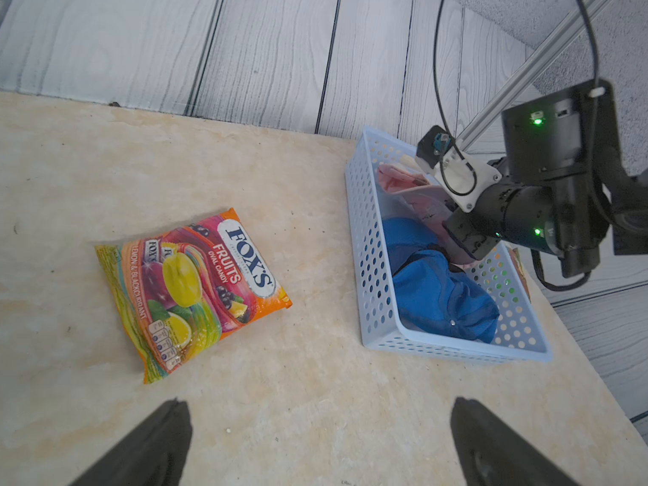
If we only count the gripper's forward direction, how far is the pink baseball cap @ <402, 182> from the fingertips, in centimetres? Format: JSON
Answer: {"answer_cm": 35.8}
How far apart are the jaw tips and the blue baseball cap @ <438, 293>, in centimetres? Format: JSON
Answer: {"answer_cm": 31.2}
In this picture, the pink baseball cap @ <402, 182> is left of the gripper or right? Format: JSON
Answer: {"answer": "right"}
